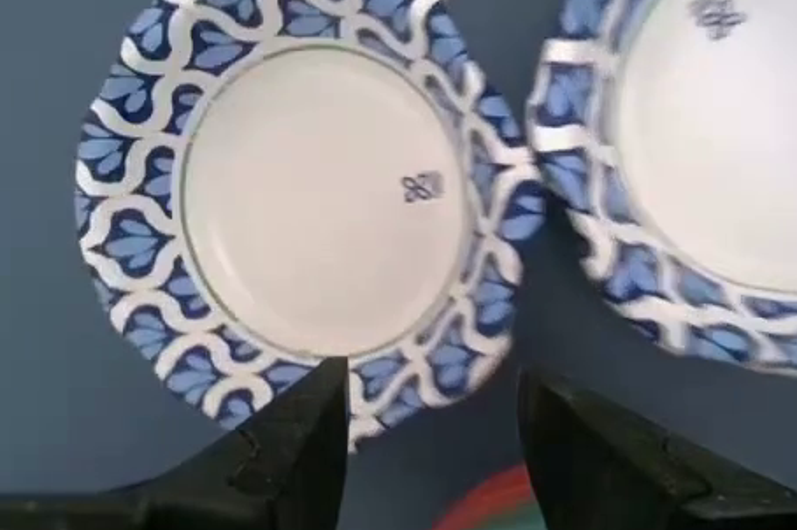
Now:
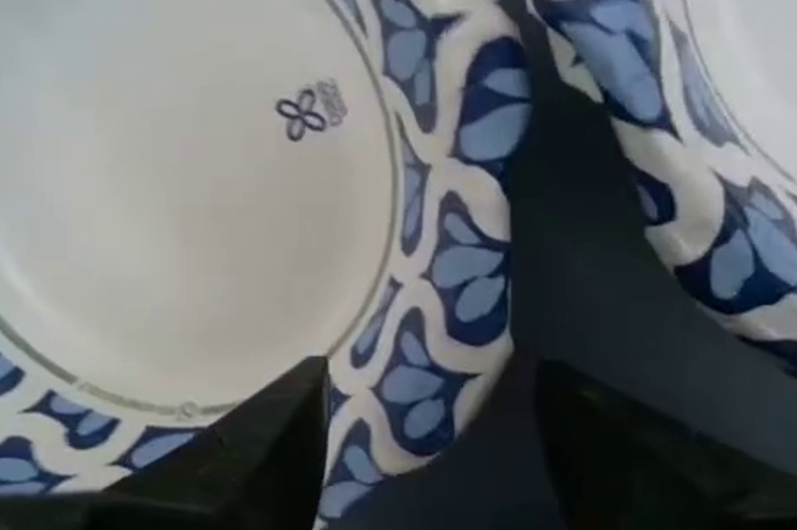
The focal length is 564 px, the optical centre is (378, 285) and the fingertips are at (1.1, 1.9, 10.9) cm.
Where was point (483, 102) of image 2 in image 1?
[516, 210]
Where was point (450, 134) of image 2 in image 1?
[496, 222]
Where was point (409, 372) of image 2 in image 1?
[449, 348]
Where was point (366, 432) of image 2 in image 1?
[417, 380]
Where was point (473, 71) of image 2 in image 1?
[514, 193]
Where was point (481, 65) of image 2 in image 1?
[519, 192]
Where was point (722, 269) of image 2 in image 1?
[614, 282]
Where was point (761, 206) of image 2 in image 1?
[639, 255]
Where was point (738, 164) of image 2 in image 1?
[631, 234]
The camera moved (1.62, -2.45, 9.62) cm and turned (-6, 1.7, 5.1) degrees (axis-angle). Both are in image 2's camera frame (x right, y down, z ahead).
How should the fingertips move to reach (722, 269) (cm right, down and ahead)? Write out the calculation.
Match in image 1: (614, 282)
Lens distortion: small
Without the rotation = (614, 282) rotated by (6, -1.7, -5.1) degrees = (593, 203)
Shift in x = 593 - 722 = -129 px
Pixels from centre = 593 - 378 = 215 px
Depth = (focal length · move right - pixels from centre · move ahead) / shift = (564 · 1.62 - 215 · 9.62) / (-129) = (913.68 - 2068.3) / (-129) = -1154.62 / (-129) = 9.0 cm
Right of the camera = (x - centre x) · depth / focal length = (722 - 378) · 9.0 / 564 = 5.5 cm
Down from the camera = (y - centre y) · depth / focal length = (269 - 285) · 9.0 / 564 = -0.3 cm
Offset = (right, down, depth) - fingertips = (5.5, -0.3, 9.0) - (1.1, 1.9, 10.9) = (4.4, -2.2, -1.9) cm
Between the fingers? no
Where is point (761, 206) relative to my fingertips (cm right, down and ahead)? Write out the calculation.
Match in image 1: (639, 255)
Lens distortion: small
Without the rotation = (639, 255) rotated by (6, -1.7, -5.1) degrees = (616, 174)
Shift in x = 616 - 761 = -145 px
Pixels from centre = 616 - 378 = 238 px
Depth = (focal length · move right - pixels from centre · move ahead) / shift = (564 · 1.62 - 238 · 9.62) / (-145) = (913.68 - 2289.56) / (-145) = -1375.88 / (-145) = 9.5 cm
Right of the camera = (x - centre x) · depth / focal length = (761 - 378) · 9.5 / 564 = 6.5 cm
Down from the camera = (y - centre y) · depth / focal length = (206 - 285) · 9.5 / 564 = -1.3 cm
Offset = (right, down, depth) - fingertips = (6.5, -1.3, 9.5) - (1.1, 1.9, 10.9) = (5.4, -3.2, -1.4) cm
Between the fingers? no
